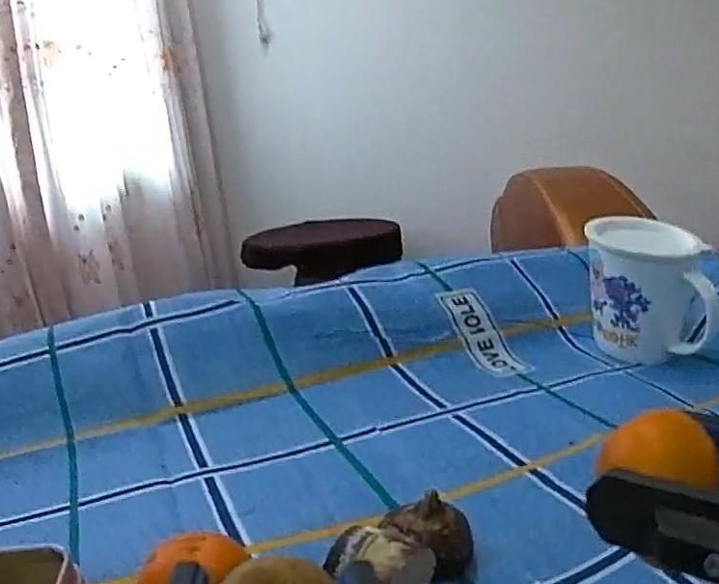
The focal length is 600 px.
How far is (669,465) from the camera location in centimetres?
12.6

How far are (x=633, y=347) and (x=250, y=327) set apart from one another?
0.970ft

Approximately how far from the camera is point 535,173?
61.33 inches

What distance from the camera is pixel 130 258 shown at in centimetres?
187.9

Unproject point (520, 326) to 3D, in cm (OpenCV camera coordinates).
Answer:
(13.2, 2.4, 47.1)

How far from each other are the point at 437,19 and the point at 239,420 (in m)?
2.40

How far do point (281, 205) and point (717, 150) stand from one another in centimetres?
202.4

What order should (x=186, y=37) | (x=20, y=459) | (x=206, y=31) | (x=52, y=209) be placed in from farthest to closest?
(x=206, y=31)
(x=186, y=37)
(x=52, y=209)
(x=20, y=459)

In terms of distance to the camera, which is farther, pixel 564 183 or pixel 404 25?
pixel 404 25

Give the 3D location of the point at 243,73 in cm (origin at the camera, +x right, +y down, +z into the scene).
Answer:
(-47.9, -100.4, 250.9)

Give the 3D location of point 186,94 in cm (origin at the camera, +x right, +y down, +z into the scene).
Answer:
(-67.7, -85.2, 229.8)

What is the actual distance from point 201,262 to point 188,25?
1043 millimetres

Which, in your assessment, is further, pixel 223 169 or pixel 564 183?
pixel 223 169

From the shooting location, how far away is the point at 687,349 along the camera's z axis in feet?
1.35

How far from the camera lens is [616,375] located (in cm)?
41.1

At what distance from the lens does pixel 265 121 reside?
100.49 inches

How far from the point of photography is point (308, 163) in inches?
101.59

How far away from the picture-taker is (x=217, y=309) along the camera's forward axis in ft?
1.42

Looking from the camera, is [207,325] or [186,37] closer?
[207,325]

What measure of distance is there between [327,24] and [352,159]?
628 mm

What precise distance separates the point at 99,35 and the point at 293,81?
93.4 cm

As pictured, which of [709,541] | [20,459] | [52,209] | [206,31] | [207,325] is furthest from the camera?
[206,31]

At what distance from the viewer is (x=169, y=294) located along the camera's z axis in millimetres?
2119
